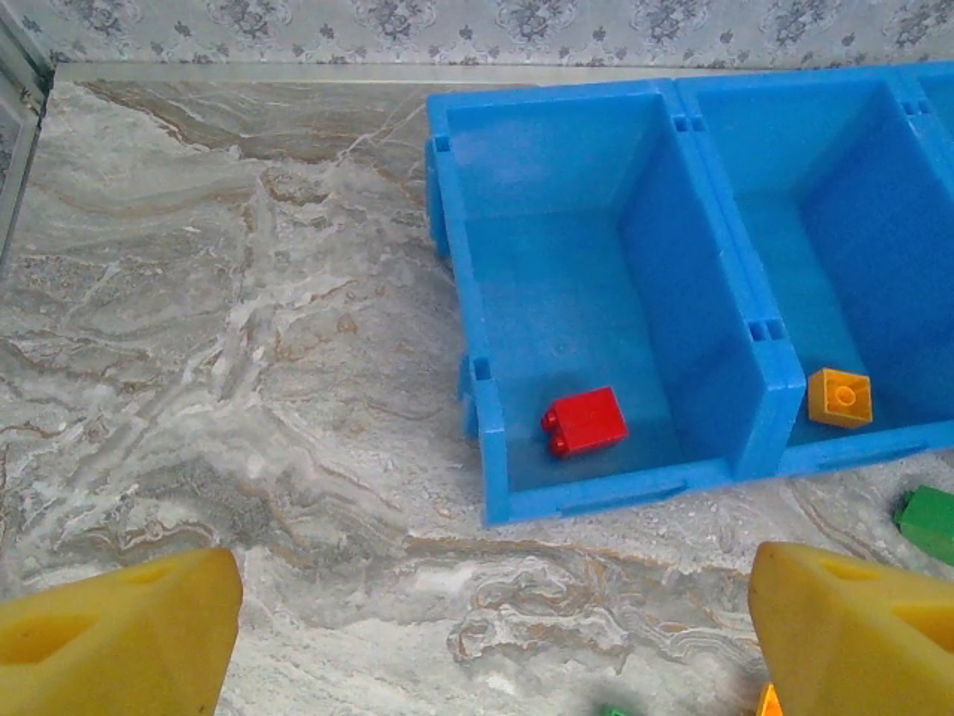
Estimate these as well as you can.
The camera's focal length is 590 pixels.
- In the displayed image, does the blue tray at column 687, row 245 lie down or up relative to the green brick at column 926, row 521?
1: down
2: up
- 2
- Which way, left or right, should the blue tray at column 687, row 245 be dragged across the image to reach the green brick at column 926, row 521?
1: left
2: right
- 2
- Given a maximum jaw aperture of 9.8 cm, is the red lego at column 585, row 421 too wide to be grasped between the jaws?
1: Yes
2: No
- 2
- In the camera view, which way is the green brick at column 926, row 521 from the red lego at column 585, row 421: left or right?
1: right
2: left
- 1
